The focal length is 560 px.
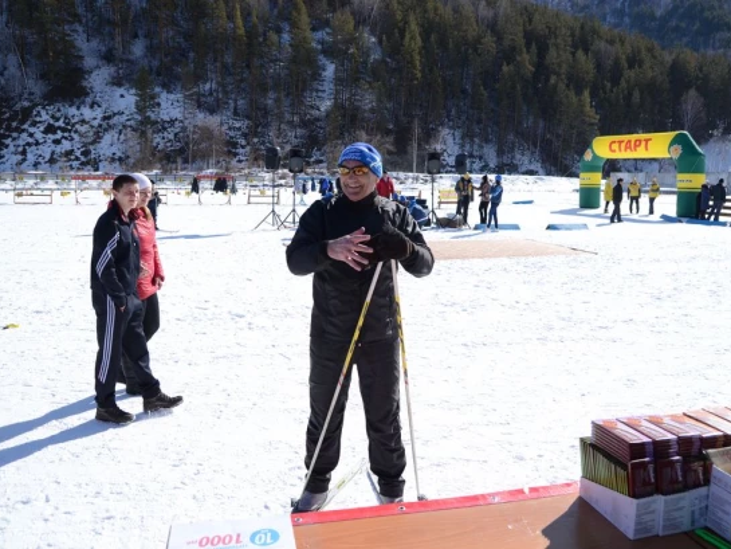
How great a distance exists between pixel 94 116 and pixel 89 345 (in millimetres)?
60436

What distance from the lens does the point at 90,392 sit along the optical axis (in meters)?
4.09

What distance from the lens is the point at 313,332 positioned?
98.3 inches

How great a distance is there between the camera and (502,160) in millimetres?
65720

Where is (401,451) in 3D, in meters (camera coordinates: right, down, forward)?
(0.16, 0.81, 2.57)

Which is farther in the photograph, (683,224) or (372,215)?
(683,224)

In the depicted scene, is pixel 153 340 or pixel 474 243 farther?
pixel 474 243

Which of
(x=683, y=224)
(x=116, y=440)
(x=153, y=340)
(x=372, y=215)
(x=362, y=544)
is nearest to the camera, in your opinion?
(x=362, y=544)

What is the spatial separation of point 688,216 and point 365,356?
19.7 metres

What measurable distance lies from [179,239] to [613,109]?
233 ft

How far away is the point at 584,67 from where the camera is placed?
72496 millimetres

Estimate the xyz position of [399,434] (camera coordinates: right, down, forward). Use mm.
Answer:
(153, 731, 2570)

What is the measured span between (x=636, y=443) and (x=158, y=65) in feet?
237

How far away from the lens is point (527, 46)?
77.4 meters

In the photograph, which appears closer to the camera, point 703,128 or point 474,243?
point 474,243

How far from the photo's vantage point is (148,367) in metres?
3.72

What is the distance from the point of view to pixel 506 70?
67.6 m

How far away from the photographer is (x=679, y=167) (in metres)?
19.1

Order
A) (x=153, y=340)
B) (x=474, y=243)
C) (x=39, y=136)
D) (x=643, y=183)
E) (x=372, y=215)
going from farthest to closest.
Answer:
(x=39, y=136), (x=643, y=183), (x=474, y=243), (x=153, y=340), (x=372, y=215)

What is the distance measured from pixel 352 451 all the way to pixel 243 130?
2404 inches

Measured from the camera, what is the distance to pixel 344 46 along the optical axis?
212 feet

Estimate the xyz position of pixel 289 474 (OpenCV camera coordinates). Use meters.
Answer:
(-0.41, 1.08, 3.01)

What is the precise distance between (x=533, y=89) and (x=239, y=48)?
1422 inches
